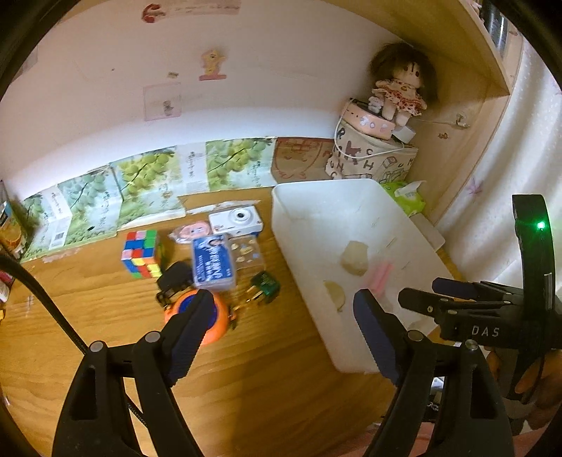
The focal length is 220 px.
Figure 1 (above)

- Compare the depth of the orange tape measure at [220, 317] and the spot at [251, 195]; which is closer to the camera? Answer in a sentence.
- That would be the orange tape measure at [220, 317].
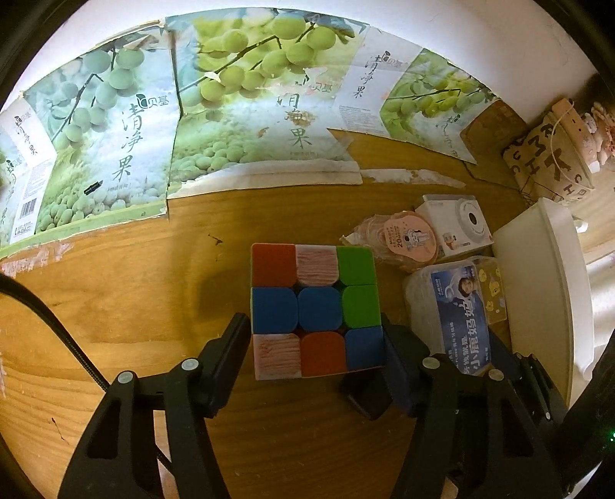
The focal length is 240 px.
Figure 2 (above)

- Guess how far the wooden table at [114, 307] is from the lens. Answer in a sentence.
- It's 11.0 centimetres away.
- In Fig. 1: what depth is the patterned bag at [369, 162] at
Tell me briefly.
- Depth: 42.3 centimetres.
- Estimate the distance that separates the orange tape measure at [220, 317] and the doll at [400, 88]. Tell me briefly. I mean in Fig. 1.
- Roughly 55.8 centimetres in a straight line.
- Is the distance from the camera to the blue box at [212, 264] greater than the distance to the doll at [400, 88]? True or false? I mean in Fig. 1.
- False.
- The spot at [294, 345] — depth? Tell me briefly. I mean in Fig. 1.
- Close to 27.2 centimetres.
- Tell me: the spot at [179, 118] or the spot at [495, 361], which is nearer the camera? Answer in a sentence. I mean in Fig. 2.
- I'd say the spot at [495, 361].
